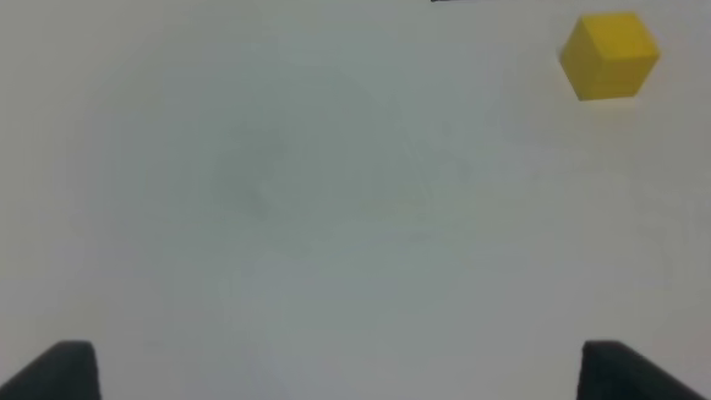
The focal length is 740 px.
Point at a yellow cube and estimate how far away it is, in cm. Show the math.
Position in the image: (611, 51)
Edge pixels: (560, 59), (658, 52)
Apparent span = sqrt((658 - 560)**2 + (59 - 52)**2) = 98 px
Real span ~ 6.2 cm
Distance = focal length * real span / apparent span = 740 * 6.2 / 98 = 46.8 cm
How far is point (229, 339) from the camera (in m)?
0.365
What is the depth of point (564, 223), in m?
0.425
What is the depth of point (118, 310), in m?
0.370
